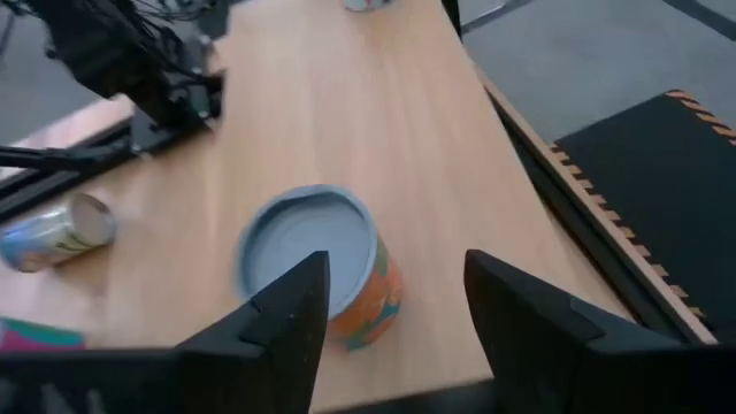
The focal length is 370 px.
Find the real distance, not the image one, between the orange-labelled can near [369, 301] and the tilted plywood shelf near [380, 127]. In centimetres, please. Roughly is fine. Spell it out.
thirteen centimetres
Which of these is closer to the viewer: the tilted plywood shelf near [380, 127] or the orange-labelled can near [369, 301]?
the orange-labelled can
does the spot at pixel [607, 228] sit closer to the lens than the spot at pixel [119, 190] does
yes
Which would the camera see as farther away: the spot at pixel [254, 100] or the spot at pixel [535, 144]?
the spot at pixel [535, 144]
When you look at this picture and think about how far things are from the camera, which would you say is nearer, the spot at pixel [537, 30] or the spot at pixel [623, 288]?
the spot at pixel [623, 288]
